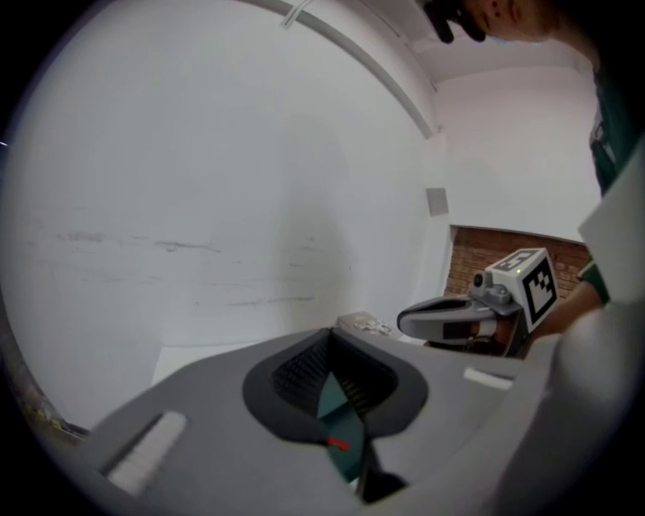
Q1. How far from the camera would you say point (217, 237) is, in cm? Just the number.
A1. 32.8

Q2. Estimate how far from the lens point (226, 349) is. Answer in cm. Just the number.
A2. 35.8

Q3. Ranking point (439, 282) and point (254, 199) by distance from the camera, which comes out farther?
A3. point (439, 282)

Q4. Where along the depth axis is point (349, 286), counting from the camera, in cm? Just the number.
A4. 62.3

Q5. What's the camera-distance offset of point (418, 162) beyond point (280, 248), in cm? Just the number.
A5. 42.5

